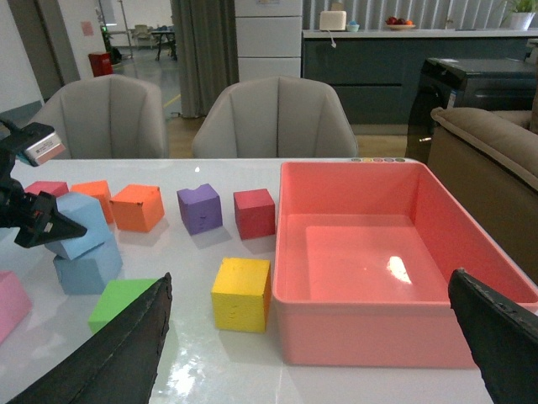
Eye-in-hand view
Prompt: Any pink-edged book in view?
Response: nope

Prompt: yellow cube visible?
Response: yep

